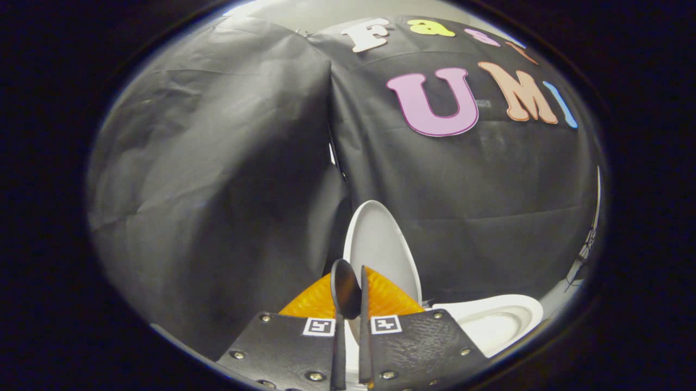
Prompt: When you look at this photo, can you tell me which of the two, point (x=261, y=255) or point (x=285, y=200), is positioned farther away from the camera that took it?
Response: Point (x=285, y=200).

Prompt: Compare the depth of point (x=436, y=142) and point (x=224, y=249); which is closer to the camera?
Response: Point (x=224, y=249).

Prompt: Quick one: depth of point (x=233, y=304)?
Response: ~8.7 inches.

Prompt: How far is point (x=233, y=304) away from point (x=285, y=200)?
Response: ~11.2 inches.

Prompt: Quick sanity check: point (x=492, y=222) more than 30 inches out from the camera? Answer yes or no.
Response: No.

